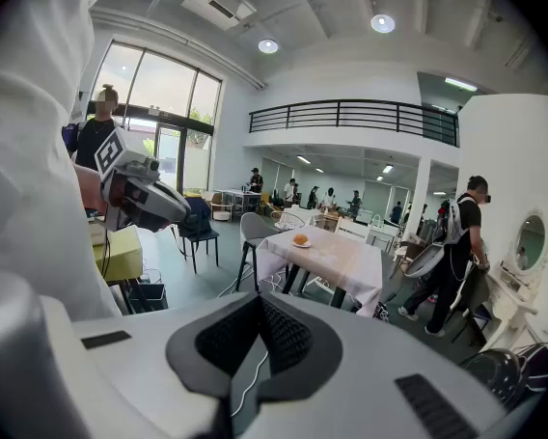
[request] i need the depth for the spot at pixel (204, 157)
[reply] 434 cm
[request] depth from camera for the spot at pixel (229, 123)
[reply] 432 cm
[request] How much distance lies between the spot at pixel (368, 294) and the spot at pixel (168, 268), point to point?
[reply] 200 cm
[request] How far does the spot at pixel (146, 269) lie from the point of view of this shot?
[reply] 135 cm
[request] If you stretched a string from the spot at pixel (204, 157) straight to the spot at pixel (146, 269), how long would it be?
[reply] 409 cm
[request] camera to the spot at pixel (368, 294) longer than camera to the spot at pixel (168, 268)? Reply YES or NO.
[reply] NO
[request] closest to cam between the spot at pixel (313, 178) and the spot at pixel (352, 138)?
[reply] The spot at pixel (352, 138)
